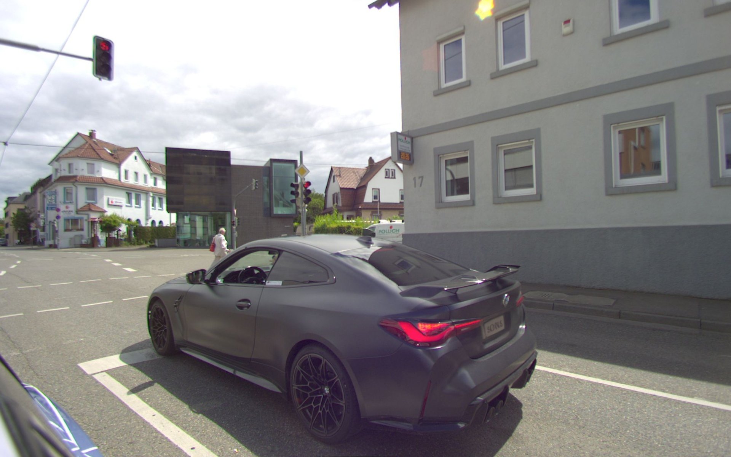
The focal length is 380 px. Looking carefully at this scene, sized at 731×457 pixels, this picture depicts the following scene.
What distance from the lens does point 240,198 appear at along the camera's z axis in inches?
1596

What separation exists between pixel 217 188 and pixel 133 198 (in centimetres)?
1873

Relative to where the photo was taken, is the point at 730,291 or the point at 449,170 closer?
the point at 730,291

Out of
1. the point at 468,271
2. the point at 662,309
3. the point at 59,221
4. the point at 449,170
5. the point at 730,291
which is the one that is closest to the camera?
the point at 468,271

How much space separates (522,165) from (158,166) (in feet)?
204

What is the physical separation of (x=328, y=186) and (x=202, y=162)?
17578mm

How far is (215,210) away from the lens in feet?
128

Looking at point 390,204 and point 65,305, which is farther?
point 390,204

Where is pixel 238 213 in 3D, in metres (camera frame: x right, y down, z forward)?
(-12.91, -1.40, 40.41)

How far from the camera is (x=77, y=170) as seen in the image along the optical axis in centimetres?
4390

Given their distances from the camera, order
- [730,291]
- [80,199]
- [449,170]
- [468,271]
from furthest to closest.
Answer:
[80,199]
[449,170]
[730,291]
[468,271]

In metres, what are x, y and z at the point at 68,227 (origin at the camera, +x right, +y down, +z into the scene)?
(-33.38, 0.06, 43.55)

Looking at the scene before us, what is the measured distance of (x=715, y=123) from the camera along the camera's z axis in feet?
22.5

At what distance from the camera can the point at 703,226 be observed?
6.97 meters

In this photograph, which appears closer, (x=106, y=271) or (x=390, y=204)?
(x=106, y=271)

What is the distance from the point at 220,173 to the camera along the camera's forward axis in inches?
1551

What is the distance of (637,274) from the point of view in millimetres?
7551

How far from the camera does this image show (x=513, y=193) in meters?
9.38

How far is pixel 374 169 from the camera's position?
49.4 m

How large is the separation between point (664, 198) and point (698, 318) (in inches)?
101

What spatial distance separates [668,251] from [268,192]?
3808 cm

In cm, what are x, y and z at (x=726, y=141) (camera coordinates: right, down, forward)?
(666, -152, 690)

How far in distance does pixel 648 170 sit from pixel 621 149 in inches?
160
